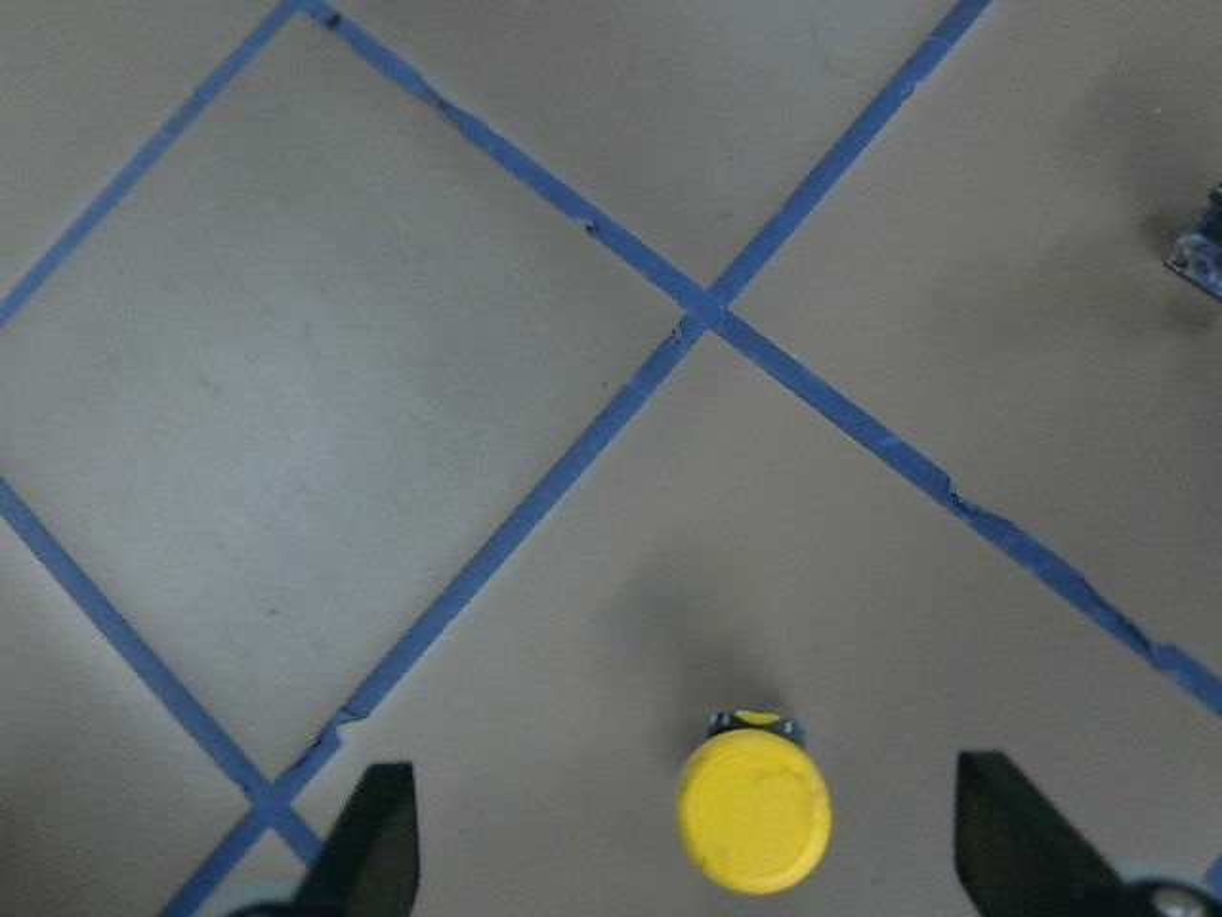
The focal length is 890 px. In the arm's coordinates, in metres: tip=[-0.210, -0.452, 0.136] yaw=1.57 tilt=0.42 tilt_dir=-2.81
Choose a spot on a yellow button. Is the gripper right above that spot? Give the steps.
Yellow button: at (753, 810)
Spot straight below the gripper: (711, 756)
Gap right in the picture ≈ 0.011 m
Gap up in the picture ≈ -0.015 m
Picture right, in the arm's axes = (cos(yaw), sin(yaw)) = (cos(1.57), sin(1.57)) = (0.001, 1.000)
Picture up, in the arm's axes = (-sin(yaw), cos(yaw)) = (-1.000, 0.001)
Move = gap right × picture right + gap up × picture up = 0.011 × (0.001, 1.000) + (-0.015) × (-1.000, 0.001) = (0.015, 0.011) m
Target = tip + move = (-0.210, -0.452) + (0.015, 0.011) = (-0.195, -0.441) m
Length of the move = √(0.015² + 0.011²) = 0.019 m
Lined up (within 0.02 m)? 0.019 < 0.02, so yes
